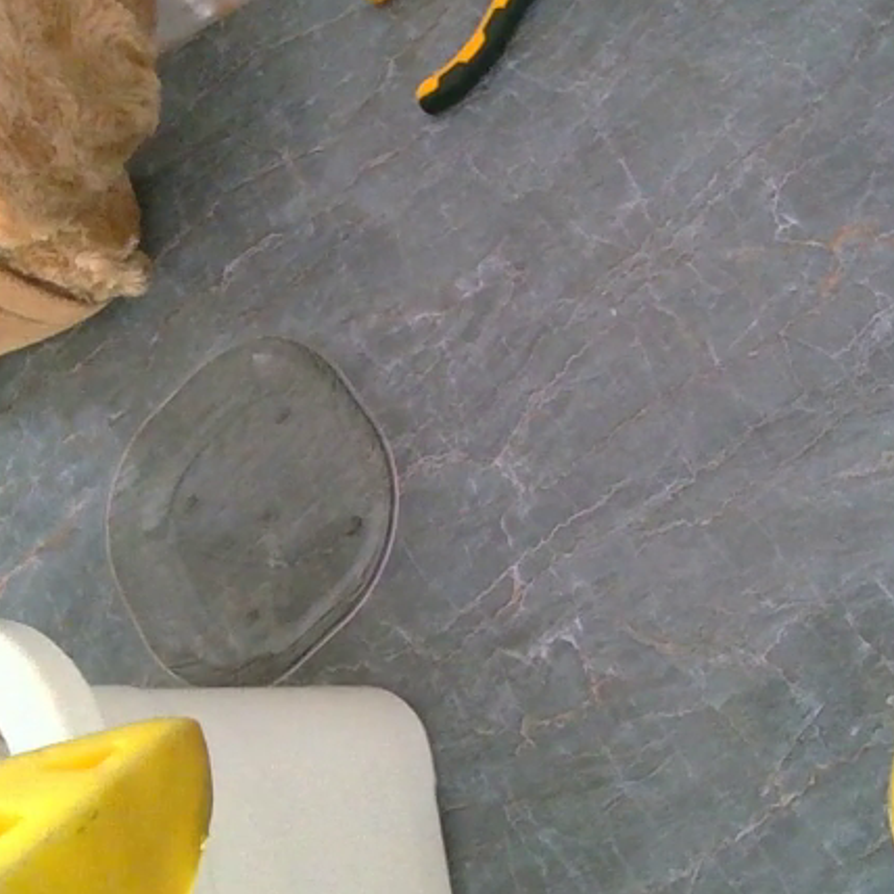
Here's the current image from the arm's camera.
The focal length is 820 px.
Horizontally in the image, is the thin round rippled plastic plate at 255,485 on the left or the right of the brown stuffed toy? Right
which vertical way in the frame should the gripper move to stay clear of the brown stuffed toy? Down
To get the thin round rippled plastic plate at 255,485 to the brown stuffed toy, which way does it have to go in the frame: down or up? Up
